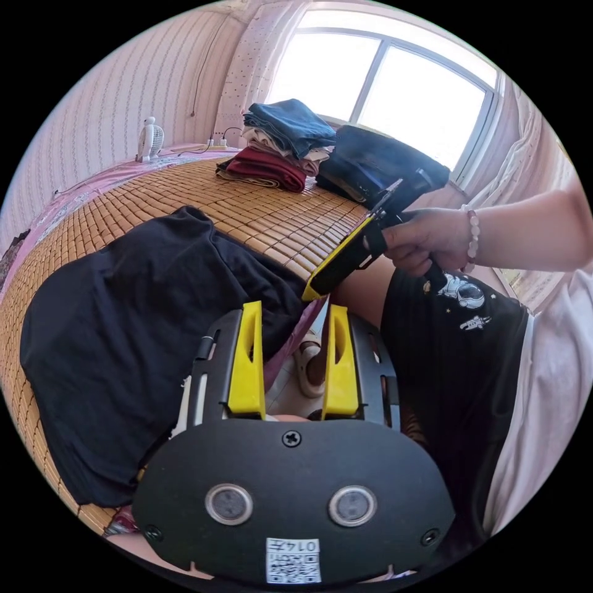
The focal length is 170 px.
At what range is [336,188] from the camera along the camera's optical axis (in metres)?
0.651

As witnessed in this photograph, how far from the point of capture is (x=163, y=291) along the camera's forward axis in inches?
7.73

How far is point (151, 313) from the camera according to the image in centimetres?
18.1

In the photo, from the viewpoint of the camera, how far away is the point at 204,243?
0.789 ft

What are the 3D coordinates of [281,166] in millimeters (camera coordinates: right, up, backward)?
(-60, 489, -511)

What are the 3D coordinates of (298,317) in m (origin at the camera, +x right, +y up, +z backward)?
(0.000, -0.021, -0.247)

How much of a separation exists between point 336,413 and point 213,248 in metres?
0.264

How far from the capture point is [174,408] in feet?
0.468

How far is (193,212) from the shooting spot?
275 millimetres

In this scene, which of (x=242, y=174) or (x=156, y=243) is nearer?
(x=156, y=243)

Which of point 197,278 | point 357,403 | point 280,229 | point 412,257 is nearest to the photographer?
point 357,403

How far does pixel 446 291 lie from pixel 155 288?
16.90 inches

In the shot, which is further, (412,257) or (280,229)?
(280,229)

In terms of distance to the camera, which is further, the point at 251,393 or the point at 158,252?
the point at 158,252

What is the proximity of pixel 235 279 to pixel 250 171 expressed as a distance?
1.754ft

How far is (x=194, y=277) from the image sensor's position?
21.9 centimetres

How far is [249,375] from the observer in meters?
0.071

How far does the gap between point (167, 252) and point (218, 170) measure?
57.5 cm

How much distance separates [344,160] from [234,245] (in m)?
0.616

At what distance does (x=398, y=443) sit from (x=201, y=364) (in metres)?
0.090

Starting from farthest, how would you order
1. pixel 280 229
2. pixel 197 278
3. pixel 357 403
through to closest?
1. pixel 280 229
2. pixel 197 278
3. pixel 357 403

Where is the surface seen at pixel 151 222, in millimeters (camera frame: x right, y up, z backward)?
(-284, 154, -240)

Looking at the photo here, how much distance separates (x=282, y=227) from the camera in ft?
1.330
